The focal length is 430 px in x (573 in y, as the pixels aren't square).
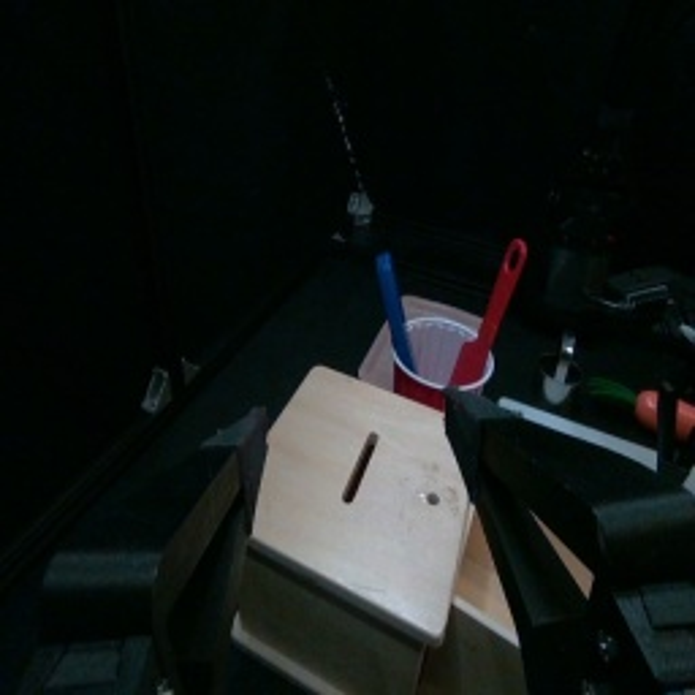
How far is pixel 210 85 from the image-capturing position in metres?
0.46

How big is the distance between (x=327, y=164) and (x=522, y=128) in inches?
13.43

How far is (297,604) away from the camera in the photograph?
0.26 meters

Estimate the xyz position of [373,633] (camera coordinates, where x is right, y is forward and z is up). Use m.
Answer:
(0.014, 0.239, -0.120)

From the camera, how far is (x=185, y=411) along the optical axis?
48.5 cm

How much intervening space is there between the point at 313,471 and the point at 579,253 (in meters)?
0.49

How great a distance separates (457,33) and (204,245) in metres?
0.52

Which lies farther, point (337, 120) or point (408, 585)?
point (337, 120)

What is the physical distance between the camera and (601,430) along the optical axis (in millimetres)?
485

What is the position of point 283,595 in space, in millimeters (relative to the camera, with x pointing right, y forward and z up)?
(-40, 261, -114)

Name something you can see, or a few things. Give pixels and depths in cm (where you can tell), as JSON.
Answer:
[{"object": "wooden box", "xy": [340, 544], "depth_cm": 25.0}, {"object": "carrot", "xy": [650, 408]}]

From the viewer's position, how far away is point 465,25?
2.340 ft

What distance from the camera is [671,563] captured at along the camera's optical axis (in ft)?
0.24

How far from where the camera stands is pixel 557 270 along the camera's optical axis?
23.79 inches

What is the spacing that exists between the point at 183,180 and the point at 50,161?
14.1 centimetres

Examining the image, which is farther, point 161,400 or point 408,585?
point 161,400

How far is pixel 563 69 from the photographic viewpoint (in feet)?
2.22

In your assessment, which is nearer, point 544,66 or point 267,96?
point 267,96
